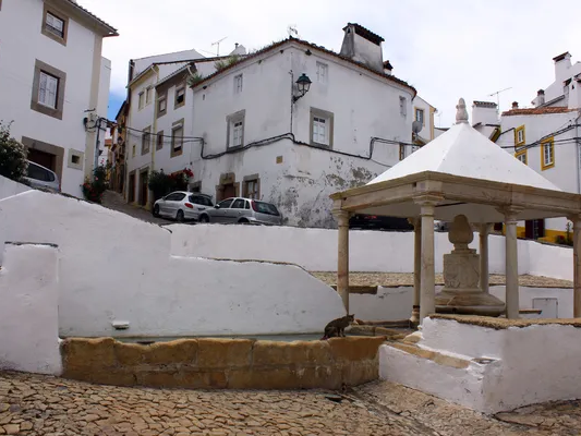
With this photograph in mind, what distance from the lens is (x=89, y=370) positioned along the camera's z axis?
439cm

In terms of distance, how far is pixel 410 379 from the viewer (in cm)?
549

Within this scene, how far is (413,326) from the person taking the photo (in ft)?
25.8

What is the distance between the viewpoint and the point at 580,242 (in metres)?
7.07

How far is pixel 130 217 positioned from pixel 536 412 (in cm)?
491

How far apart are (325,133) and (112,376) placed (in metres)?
16.8

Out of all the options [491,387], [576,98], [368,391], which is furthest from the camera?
[576,98]

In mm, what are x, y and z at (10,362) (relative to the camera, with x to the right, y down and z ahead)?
(-2297, 1185, 4177)

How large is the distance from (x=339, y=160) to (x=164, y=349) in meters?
16.3

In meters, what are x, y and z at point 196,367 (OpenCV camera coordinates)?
(-0.90, 1.43, 4.82)

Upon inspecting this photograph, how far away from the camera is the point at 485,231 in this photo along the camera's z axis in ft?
28.3

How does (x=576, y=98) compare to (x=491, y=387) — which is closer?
(x=491, y=387)

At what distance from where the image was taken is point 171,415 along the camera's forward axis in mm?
3815

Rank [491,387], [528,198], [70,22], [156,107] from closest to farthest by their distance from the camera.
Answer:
[491,387]
[528,198]
[70,22]
[156,107]

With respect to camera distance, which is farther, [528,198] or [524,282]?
[524,282]

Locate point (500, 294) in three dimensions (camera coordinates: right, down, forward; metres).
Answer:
(4.83, 1.76, 11.39)

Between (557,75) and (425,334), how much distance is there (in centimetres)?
2908

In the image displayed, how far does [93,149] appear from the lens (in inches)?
756

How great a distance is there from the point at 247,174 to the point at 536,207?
1479cm

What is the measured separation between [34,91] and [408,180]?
1518cm

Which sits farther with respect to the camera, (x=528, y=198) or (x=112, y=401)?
(x=528, y=198)

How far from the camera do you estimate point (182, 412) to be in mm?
3931

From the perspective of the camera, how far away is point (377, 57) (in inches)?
907
